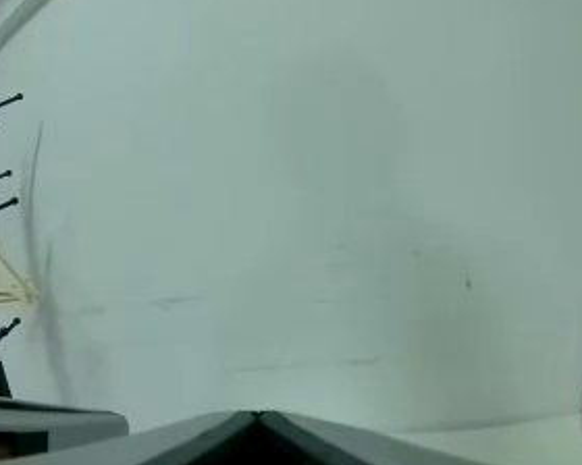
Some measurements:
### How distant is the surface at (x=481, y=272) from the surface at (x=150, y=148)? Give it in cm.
about 71.7 cm

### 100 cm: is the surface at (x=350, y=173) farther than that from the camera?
no

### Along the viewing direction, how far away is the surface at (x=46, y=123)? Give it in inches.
about 31.7 in

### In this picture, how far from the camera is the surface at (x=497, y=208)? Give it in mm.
about 480 mm

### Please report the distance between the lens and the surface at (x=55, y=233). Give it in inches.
about 31.2 in

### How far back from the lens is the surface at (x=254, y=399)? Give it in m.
about 0.603 m

